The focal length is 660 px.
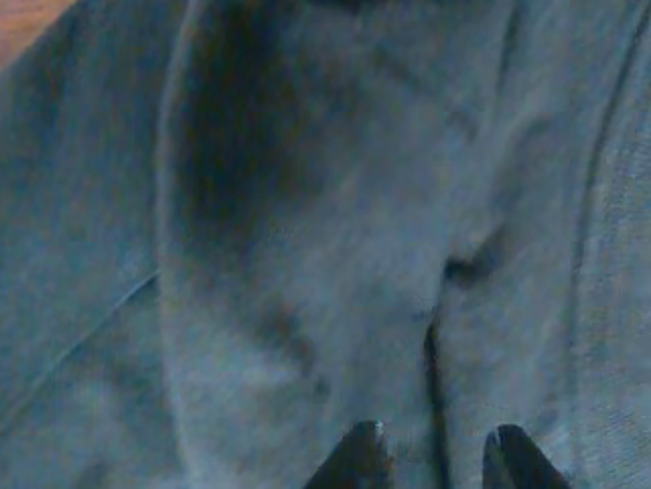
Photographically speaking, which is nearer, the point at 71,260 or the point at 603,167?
the point at 603,167

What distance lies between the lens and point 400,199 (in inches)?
5.91

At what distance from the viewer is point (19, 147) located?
0.561 ft

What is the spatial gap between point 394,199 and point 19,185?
0.093m

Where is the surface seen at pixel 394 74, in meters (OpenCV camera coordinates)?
(0.016, -0.038, 0.144)

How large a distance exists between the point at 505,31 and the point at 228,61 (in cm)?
6.2

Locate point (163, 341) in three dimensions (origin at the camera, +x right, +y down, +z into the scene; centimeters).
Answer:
(-4.0, 2.4, 17.7)

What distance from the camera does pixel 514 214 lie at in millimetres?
144

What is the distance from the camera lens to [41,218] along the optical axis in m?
0.175

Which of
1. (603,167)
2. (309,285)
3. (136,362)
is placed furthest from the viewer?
(136,362)

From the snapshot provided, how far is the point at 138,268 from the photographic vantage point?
6.85 inches

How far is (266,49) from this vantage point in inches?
5.88

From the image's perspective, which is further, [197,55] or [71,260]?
[71,260]

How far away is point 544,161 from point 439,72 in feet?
0.100

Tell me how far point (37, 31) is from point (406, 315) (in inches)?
4.39

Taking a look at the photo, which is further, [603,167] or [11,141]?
[11,141]

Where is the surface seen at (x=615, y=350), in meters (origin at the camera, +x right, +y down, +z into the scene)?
(0.068, 0.025, 0.146)

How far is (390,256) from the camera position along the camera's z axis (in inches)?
6.03

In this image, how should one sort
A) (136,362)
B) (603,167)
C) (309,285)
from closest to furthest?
(603,167) < (309,285) < (136,362)

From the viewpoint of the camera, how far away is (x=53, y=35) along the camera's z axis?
16.4 centimetres

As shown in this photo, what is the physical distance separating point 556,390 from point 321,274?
62mm

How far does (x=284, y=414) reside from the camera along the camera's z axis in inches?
6.67
